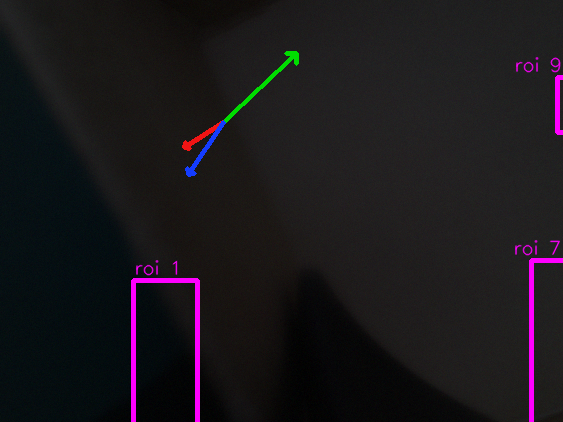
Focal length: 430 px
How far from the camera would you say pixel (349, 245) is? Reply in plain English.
16 centimetres.
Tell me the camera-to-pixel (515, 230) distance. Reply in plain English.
Somewhere near 16 centimetres.
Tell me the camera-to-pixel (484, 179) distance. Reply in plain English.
It's about 15 centimetres away.
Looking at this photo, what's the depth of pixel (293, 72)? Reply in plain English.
Close to 16 centimetres.
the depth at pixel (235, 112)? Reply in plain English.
About 16 centimetres.
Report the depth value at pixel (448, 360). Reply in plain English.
Around 16 centimetres.
